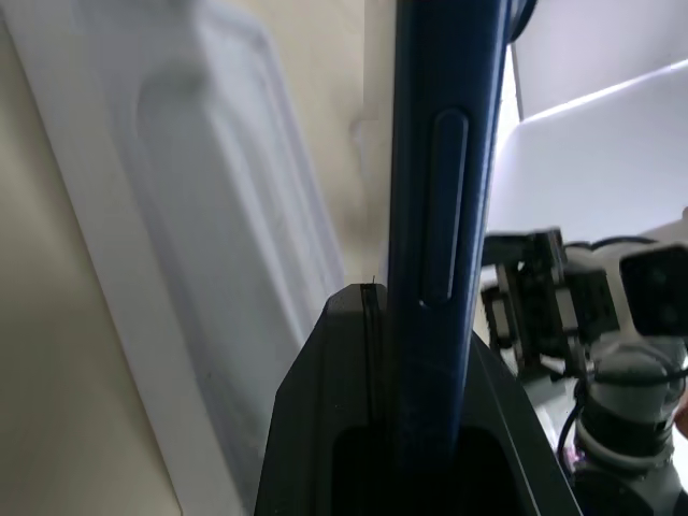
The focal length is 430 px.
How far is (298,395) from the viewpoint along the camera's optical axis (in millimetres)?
63

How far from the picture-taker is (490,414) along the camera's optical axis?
2.38 inches

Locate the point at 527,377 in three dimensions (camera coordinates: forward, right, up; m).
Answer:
(0.215, 0.093, -0.060)

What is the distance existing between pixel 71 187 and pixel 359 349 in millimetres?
103

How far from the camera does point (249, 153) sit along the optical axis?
209mm

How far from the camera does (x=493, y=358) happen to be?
0.070 m

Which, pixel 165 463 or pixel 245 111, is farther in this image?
pixel 245 111

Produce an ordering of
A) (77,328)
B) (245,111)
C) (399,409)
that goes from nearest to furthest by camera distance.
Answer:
(399,409) < (77,328) < (245,111)

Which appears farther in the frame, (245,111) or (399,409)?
(245,111)

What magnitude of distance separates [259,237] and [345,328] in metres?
0.135

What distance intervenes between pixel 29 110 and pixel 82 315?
0.060 m

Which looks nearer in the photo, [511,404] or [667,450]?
[511,404]

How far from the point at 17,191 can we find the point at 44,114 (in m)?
0.027

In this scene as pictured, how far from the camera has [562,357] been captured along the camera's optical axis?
0.695ft

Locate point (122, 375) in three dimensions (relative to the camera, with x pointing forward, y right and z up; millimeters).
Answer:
(117, -63, -32)

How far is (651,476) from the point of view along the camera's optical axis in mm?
308

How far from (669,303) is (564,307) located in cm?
4.2

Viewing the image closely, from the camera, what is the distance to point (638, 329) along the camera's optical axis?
0.197m

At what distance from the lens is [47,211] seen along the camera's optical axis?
113 mm

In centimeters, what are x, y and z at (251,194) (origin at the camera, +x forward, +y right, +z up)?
(20.1, -4.5, 3.2)

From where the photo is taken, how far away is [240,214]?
0.190 m

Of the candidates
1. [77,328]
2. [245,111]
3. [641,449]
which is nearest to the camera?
[77,328]
